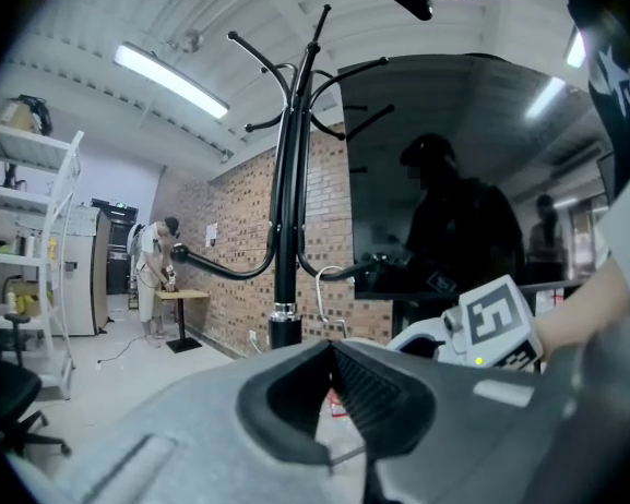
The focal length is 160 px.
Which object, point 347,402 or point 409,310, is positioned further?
point 409,310

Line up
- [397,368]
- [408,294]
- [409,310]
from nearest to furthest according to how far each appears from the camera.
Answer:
[397,368] → [408,294] → [409,310]

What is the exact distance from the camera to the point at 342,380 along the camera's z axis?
0.268 feet

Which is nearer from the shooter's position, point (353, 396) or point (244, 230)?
point (353, 396)

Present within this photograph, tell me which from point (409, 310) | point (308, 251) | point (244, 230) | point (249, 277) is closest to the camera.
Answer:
point (249, 277)

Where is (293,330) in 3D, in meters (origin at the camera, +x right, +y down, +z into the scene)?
(-0.030, 0.107, 0.210)

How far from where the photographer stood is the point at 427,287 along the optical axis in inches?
9.32

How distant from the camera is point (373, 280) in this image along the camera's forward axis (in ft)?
0.919

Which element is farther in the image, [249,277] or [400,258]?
[400,258]

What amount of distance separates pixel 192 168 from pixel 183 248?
8.383ft

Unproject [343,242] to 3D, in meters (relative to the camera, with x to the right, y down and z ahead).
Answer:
(0.197, -0.065, 1.125)

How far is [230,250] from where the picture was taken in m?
1.649

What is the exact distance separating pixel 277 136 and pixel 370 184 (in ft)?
5.878

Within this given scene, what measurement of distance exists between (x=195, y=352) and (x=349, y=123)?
7.487 feet

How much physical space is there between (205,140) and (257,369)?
2.673 metres

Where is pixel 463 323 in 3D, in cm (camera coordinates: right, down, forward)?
(15.6, 7.4, 12.6)

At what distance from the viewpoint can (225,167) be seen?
1.947m

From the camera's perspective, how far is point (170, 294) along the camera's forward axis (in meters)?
1.459

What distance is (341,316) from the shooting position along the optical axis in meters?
1.054

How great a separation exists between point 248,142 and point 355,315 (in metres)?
2.363

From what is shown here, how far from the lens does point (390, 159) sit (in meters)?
0.282

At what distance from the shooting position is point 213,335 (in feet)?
5.448

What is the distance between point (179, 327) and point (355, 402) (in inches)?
92.33
